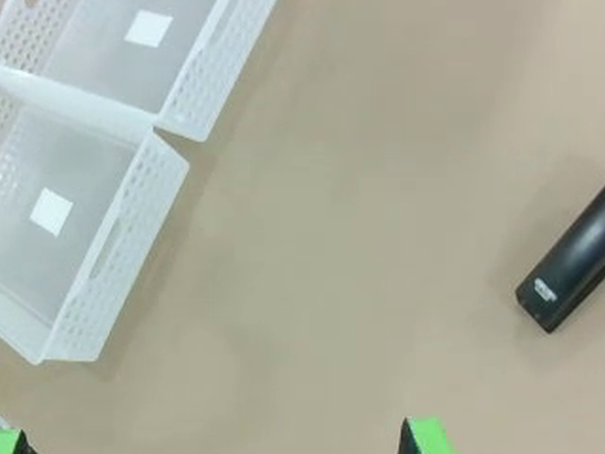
What's the distance between point <144, 447> and the stapler at <592, 267>? Round it. Spell it out. Fourteen inches.
nearer the camera? the stapler at <592, 267> or point <144, 447> The stapler at <592, 267>.
How far away from the viewer does the baskets at <144, 201> sit? Round it. Spell it out. Twenty-one inches.
Point <335, 316> is how far from the camera? Round it. Spell it out. Nineteen inches.
Tell me how far into the scene point <324, 108> sits, measured from the camera. Round it. Spell it out. Twenty-one inches.
So how far away from us is point <295, 171> in this picture? Round it. Spell it out. Twenty-one inches.
